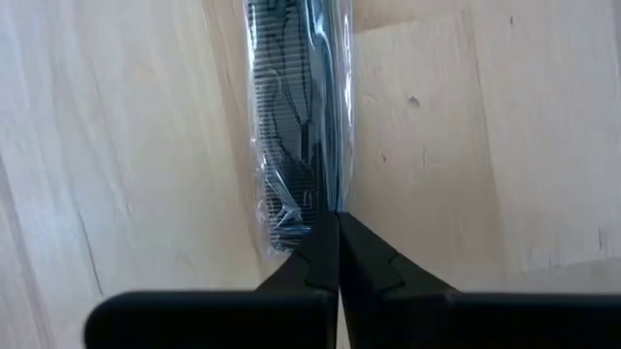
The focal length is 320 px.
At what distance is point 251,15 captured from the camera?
11.3cm

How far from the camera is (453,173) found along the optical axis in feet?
0.38

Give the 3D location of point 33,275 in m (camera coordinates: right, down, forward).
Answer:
(-0.115, 0.043, 0.131)

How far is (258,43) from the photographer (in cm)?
11.3

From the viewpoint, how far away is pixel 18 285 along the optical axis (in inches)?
5.19

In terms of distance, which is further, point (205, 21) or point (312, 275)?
point (205, 21)

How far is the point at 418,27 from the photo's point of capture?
4.41 inches

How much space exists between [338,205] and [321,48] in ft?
0.18

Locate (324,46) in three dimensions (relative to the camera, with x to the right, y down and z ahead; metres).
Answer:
(0.006, -0.045, 0.111)

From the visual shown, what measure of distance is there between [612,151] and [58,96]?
20.9 centimetres

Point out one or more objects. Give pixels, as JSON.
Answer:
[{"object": "clear packet", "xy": [296, 116]}]

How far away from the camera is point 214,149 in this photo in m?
0.12

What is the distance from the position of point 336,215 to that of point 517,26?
92 mm

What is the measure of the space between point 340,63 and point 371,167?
3.9 centimetres

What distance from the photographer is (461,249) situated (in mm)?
119

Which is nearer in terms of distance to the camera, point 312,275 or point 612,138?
point 312,275

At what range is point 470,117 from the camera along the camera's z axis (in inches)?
4.49
